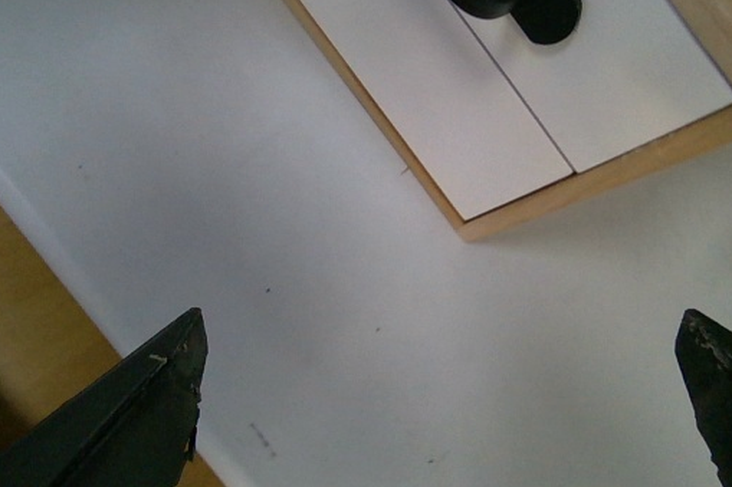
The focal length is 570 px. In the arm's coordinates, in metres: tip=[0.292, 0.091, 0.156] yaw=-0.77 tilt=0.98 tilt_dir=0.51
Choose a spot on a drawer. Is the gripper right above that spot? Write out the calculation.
Drawer: at (630, 61)
Where the gripper would land: (220, 395)
Offset right in the picture ≈ 0.105 m
Offset up in the picture ≈ 0.112 m
Picture right, in the arm's axes = (cos(yaw), sin(yaw)) = (cos(-0.77), sin(-0.77)) = (0.718, -0.696)
Picture up, in the arm's axes = (-sin(yaw), cos(yaw)) = (0.696, 0.718)
Move = offset right × picture right + offset up × picture up = 0.105 × (0.718, -0.696) + 0.112 × (0.696, 0.718) = (0.153, 0.007) m
Goal = tip + move = (0.292, 0.091) + (0.153, 0.007) = (0.445, 0.098) m
Distance to move = √(0.153² + 0.007²) = 0.153 m
Lined up (within 0.02 m)? 0.153 ≥ 0.02, so no
